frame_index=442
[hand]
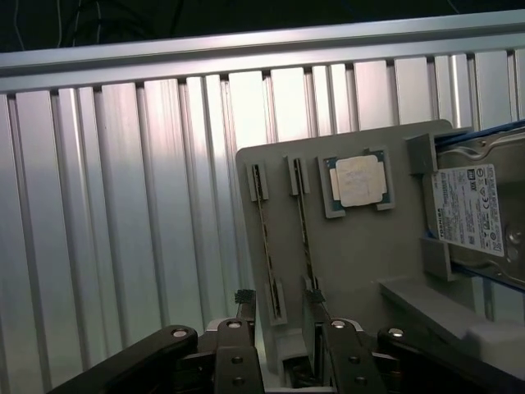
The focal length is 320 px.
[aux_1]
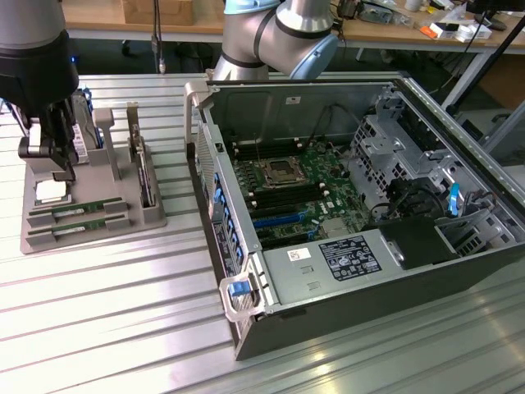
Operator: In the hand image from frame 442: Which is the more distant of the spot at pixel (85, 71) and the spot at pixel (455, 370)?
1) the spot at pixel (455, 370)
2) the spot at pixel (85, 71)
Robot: 2)
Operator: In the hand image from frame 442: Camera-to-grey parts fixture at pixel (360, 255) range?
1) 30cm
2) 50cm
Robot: 1)
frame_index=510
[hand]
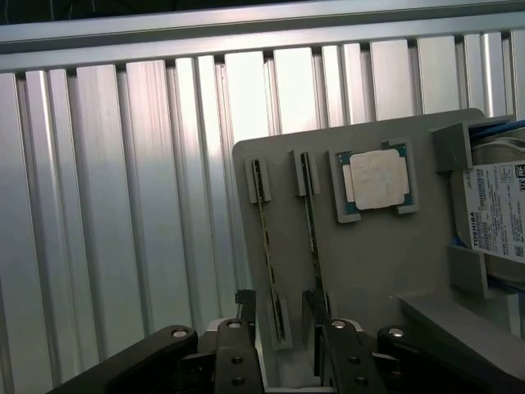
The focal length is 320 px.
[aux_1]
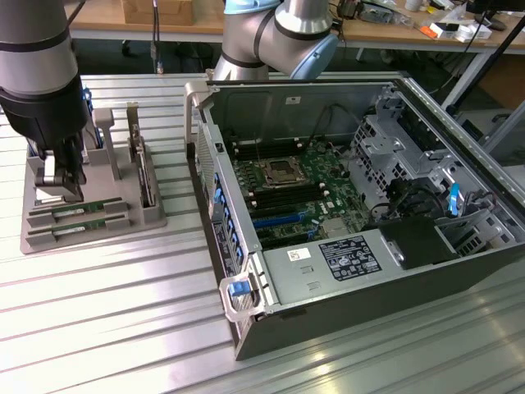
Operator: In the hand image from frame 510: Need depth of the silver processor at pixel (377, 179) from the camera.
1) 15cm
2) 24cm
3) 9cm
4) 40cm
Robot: 2)
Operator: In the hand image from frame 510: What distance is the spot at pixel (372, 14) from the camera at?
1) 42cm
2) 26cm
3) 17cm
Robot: 2)
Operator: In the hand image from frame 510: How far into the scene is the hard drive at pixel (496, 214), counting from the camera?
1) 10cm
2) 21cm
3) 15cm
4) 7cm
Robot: 2)
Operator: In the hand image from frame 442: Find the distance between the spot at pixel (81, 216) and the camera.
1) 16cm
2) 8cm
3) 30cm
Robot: 3)
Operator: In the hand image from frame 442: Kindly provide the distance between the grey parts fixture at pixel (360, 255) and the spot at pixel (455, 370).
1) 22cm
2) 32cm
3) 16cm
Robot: 1)
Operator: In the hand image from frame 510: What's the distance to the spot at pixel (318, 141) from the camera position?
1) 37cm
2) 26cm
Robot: 2)
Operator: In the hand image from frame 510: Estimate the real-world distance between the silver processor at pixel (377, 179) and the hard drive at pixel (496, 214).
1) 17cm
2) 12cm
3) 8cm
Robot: 3)
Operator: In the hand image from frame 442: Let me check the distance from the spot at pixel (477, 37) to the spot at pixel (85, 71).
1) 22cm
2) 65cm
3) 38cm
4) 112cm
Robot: 3)
